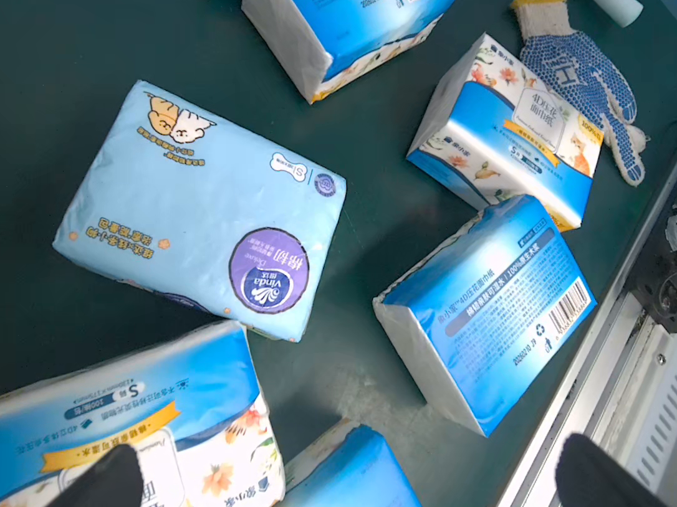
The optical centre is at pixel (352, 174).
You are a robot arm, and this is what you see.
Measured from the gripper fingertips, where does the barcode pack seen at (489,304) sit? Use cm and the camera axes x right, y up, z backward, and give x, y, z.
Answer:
(8.9, -1.2, -16.9)
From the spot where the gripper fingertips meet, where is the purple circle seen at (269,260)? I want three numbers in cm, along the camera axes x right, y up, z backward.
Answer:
(-4.4, 1.8, -13.7)
